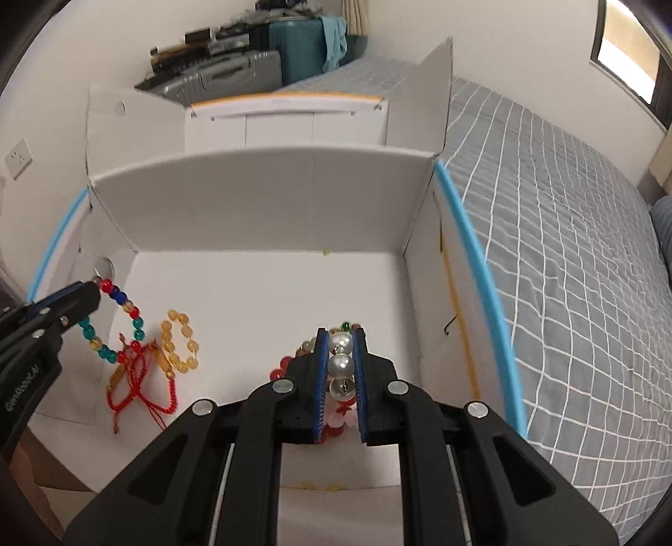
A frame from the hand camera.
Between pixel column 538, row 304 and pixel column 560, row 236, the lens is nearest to pixel column 538, row 304.
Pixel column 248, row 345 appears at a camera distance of 20.5 cm.
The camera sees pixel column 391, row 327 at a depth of 22.3 cm.
